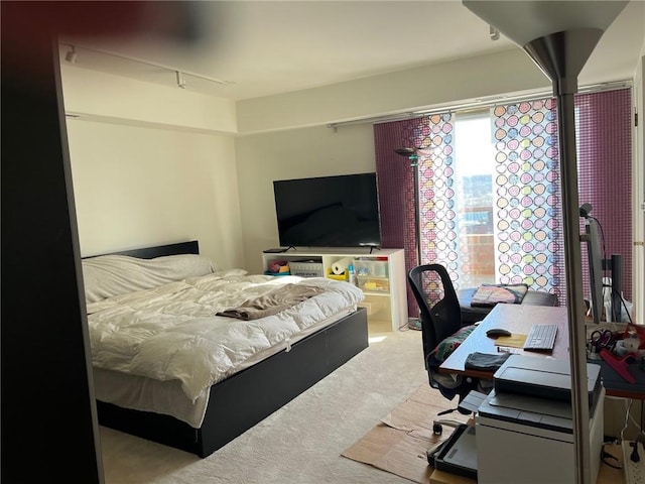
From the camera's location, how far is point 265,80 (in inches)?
178

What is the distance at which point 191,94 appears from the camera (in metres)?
4.87

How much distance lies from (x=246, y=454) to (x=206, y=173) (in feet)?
11.7

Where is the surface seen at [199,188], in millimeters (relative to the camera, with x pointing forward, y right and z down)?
(5410, -1385, -605)

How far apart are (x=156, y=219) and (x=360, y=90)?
2.41 metres

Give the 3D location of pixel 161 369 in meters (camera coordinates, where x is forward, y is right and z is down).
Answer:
(2.57, -0.86, 0.68)

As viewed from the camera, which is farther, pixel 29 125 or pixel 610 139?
pixel 610 139

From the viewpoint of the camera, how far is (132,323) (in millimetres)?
3166

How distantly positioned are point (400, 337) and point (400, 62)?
2.46 meters

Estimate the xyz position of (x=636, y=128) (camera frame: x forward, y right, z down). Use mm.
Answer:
(3418, 2225, -803)

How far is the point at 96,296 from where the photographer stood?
388 cm

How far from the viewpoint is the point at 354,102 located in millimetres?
4727

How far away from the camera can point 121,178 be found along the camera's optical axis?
14.9 feet

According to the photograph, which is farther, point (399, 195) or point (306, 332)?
point (399, 195)

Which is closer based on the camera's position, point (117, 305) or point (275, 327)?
point (275, 327)

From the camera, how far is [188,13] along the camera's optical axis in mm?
2854

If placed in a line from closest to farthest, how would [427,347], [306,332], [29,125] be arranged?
1. [29,125]
2. [427,347]
3. [306,332]

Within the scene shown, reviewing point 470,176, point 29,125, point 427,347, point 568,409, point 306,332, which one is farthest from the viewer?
point 470,176

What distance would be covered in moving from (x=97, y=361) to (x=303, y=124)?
316 cm

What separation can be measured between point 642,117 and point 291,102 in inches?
127

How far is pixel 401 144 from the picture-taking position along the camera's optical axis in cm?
476

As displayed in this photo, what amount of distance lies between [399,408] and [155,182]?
10.9ft

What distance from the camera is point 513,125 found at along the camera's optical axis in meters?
4.19
